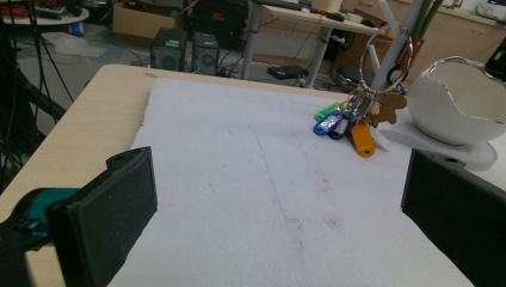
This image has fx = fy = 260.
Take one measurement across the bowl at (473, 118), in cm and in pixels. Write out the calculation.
Real size ≈ 13.1 cm
Opposite edges: (456, 57), (456, 144)
Size in pixels = 144 − 57 = 87 px
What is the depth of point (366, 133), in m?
0.34
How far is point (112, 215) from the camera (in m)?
0.06
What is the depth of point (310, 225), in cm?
22.1
